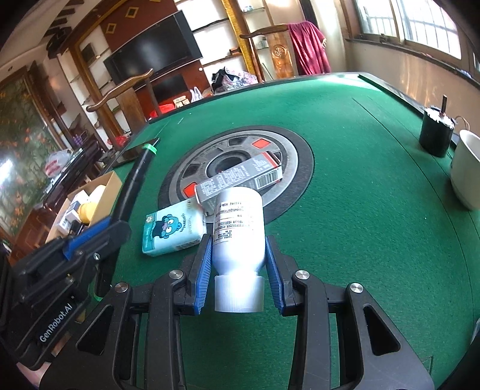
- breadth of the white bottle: 3 centimetres
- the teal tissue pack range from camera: 18 centimetres
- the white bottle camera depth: 10 centimetres
